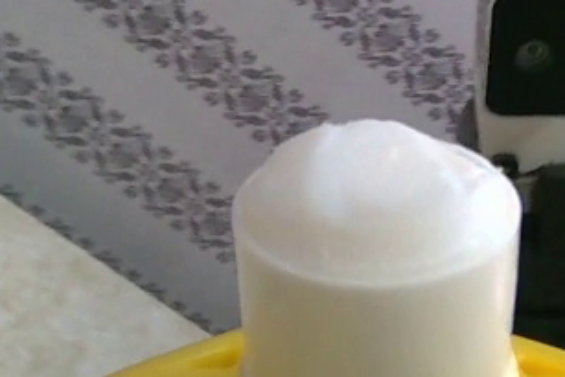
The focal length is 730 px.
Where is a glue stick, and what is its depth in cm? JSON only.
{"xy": [376, 230], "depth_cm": 5.6}
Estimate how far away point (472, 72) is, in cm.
72.4
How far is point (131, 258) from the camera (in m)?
0.763
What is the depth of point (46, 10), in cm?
67.4
